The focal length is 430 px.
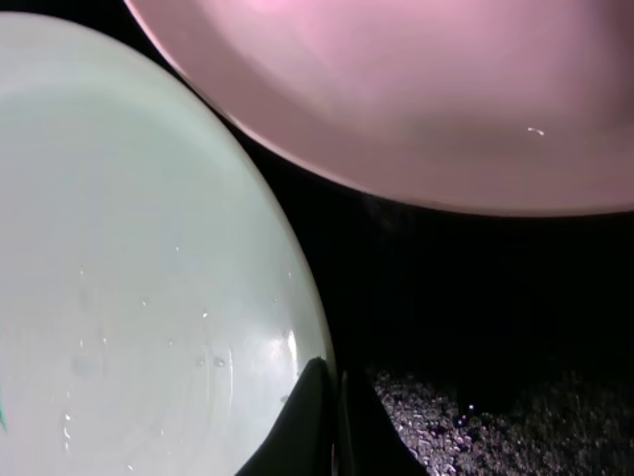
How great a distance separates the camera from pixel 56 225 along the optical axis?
0.125m

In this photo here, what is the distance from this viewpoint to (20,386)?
13.6 centimetres

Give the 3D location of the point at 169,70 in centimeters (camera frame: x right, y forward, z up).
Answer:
(-3.6, 10.5, 4.1)

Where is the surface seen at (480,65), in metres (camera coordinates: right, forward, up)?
(0.035, 0.090, 0.037)

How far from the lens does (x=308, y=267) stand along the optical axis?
10.2 cm

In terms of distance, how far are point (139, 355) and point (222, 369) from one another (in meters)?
0.026

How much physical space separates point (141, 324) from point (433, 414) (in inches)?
3.18

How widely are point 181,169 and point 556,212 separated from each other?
0.278ft

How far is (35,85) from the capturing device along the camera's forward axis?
0.118 m

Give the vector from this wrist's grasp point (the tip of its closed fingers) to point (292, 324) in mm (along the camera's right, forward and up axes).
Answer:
(-8, 9, 14)

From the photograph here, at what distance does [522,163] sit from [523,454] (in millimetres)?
68

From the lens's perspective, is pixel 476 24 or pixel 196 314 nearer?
pixel 476 24

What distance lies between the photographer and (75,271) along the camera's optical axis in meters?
0.124

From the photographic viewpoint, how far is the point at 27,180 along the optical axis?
0.126m

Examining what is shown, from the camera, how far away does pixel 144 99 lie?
0.354ft

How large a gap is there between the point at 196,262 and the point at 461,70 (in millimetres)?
78

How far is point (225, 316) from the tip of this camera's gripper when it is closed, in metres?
0.033

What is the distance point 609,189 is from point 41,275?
0.476 ft

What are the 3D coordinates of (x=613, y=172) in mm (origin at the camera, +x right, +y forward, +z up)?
(53, 75, 12)

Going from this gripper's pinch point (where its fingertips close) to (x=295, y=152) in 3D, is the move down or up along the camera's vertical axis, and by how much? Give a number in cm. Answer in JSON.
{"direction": "up", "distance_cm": 5.1}

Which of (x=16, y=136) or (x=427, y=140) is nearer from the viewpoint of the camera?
(x=427, y=140)

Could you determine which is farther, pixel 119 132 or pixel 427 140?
pixel 119 132

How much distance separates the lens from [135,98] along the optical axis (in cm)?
10.9

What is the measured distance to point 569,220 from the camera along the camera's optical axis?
91 mm

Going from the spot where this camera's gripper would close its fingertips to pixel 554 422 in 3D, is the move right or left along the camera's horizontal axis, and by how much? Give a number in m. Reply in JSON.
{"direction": "right", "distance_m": 0.052}

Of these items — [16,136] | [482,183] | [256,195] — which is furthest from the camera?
[16,136]

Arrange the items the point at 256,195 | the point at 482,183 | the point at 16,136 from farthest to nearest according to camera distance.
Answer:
the point at 16,136 > the point at 256,195 > the point at 482,183
